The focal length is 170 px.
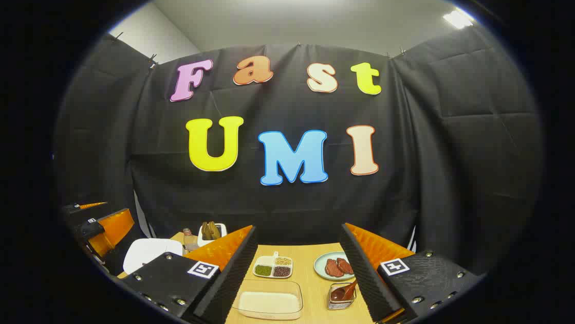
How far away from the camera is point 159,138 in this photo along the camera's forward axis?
31.05 inches

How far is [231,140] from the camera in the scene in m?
0.825

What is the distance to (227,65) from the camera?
2.810 ft

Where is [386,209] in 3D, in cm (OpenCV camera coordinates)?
(57.8, 31.9, 81.8)

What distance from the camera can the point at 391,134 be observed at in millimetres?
868

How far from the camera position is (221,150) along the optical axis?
0.832 meters

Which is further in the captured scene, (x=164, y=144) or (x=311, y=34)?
(x=311, y=34)

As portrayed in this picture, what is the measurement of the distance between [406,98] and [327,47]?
0.706 m

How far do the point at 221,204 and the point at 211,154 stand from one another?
1.024 feet

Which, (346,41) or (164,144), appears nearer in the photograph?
(164,144)

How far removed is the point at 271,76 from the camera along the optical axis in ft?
2.808

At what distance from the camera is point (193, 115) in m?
0.841

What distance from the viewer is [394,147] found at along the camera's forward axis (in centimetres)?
85.4

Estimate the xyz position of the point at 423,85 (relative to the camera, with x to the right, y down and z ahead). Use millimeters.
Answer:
(855, -555, 678)

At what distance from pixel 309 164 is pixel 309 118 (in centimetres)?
28.4

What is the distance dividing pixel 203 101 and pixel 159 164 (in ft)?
1.667
